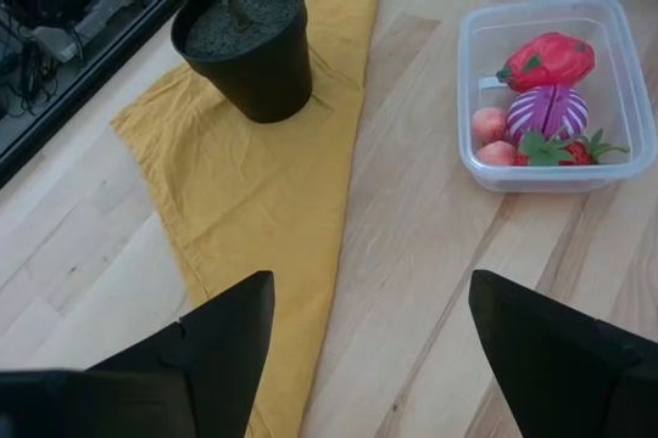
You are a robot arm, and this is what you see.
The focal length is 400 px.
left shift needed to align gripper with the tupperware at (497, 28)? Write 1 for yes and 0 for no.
0
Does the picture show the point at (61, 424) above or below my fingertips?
below
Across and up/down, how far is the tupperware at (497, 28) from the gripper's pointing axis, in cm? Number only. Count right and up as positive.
12.3, 9.7
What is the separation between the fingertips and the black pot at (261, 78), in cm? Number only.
27.5
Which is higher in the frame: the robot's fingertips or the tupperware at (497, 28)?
the tupperware at (497, 28)
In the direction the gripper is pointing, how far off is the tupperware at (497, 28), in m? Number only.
0.274
